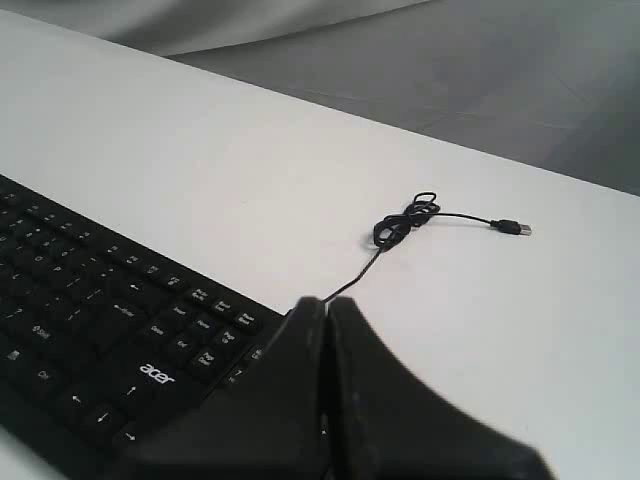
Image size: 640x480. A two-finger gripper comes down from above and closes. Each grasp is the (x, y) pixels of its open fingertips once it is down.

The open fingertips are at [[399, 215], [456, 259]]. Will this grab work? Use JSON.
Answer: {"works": false, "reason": "slips"}

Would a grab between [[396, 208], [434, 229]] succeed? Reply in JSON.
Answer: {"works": true}

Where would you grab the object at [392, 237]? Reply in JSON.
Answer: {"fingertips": [[387, 200], [441, 239]]}

